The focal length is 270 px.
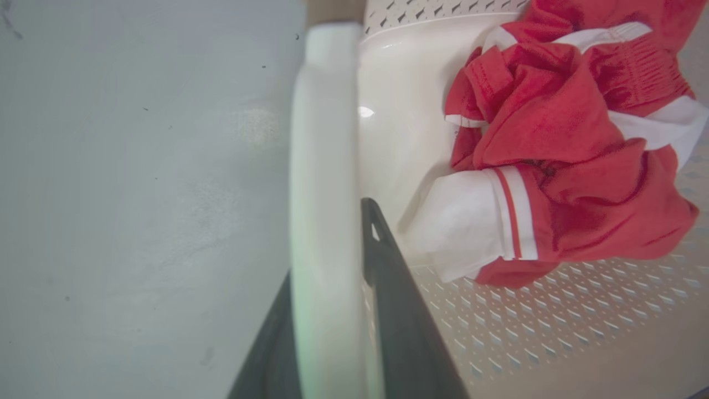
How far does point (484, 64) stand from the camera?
0.616 feet

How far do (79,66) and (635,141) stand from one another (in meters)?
0.38

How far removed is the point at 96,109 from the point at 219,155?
91mm

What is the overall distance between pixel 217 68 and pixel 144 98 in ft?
0.19

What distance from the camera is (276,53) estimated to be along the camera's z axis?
0.20 metres

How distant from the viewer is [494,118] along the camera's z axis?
0.614 feet

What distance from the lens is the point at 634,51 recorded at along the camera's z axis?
0.530ft

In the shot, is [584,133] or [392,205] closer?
[584,133]

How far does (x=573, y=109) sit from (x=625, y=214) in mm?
70

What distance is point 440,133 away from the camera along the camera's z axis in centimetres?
23.2

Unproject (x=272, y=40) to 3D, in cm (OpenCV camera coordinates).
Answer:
(-6.0, -11.1, 19.8)

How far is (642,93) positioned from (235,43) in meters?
0.28

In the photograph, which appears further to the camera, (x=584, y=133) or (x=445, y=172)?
(x=445, y=172)

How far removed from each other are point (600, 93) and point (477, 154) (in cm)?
8.1

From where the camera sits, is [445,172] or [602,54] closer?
[602,54]

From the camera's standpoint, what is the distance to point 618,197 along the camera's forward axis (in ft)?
0.52

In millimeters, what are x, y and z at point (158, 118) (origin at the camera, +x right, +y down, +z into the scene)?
(-140, -52, 190)

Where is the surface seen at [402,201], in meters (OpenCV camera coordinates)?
(0.044, 0.010, 0.243)

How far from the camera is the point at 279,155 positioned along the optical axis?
19.5 centimetres

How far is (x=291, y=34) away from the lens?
0.20 metres

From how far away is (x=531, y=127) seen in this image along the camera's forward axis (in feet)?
0.56
